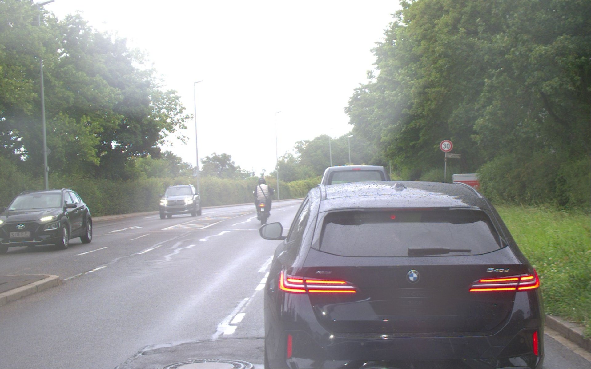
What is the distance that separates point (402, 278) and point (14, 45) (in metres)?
39.1

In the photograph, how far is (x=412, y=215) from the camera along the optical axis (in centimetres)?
619

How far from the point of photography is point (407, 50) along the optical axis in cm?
5450

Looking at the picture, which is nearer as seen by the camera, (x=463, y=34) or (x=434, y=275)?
(x=434, y=275)

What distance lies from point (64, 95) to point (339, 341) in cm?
4787

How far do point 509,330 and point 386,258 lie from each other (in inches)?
32.7

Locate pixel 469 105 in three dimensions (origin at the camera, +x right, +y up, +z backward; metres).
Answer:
(5.03, 2.12, -30.10)

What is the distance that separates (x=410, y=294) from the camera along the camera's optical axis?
241 inches

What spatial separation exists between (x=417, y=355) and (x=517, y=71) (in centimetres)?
2542

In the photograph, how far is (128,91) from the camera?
2463 inches

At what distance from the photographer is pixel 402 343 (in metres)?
6.13

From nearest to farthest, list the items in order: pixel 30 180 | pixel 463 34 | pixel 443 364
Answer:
pixel 443 364, pixel 463 34, pixel 30 180

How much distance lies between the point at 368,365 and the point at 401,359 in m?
0.20

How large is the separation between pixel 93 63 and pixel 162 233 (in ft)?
99.0

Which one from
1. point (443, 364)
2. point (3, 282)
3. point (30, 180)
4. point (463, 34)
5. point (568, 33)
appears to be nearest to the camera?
point (443, 364)

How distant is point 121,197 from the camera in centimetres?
6449

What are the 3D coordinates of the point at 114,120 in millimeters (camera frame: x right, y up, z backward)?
(-10298, 3428, -60626)

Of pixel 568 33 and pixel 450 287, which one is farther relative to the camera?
pixel 568 33

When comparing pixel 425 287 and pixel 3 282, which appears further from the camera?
pixel 3 282

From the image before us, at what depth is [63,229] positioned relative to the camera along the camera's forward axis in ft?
88.0

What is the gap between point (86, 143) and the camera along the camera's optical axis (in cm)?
5778

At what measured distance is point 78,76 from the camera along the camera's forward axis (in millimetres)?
56897

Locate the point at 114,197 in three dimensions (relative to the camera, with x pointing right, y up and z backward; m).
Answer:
(-10.69, -1.01, -62.82)
